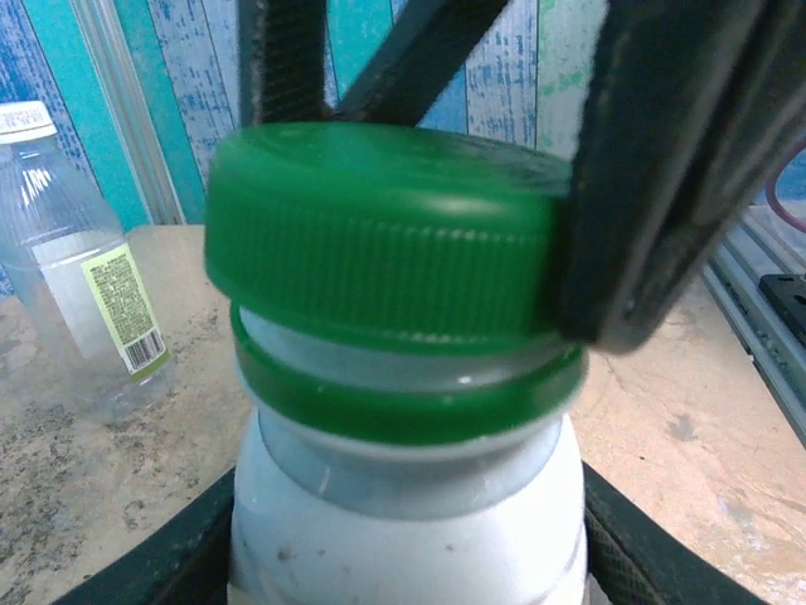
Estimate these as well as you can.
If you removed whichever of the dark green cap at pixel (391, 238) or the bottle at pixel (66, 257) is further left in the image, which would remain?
the dark green cap
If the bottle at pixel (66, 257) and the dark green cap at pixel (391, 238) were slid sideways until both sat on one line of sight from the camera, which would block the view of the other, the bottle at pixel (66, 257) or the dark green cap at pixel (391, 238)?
the dark green cap
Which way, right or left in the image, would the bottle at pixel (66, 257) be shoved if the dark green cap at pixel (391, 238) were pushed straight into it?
left
